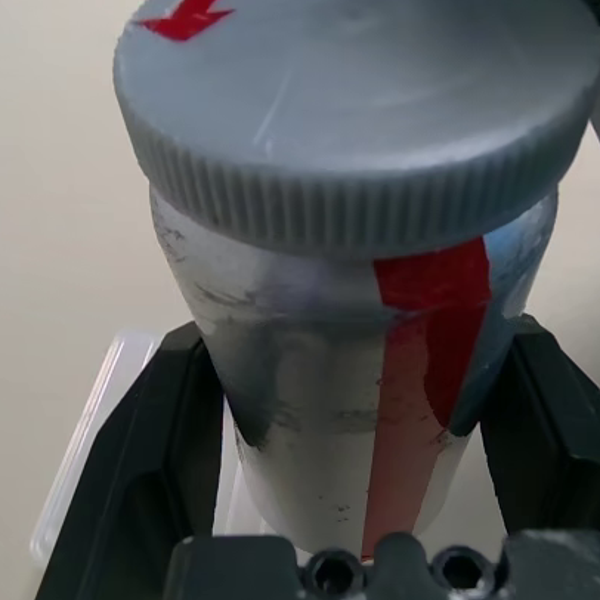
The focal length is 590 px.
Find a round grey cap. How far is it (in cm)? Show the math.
Pixel: (334, 102)
Endpoints: (120, 102), (591, 102)
Size in the image = 591 - 120 = 471 px
True size: about 4.6 cm
Depth = focal length * true size / size in the image = 590 * 4.6 / 471 = 5.8 cm
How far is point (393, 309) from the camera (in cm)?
6.2
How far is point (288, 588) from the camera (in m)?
0.06
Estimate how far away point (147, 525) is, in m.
0.08
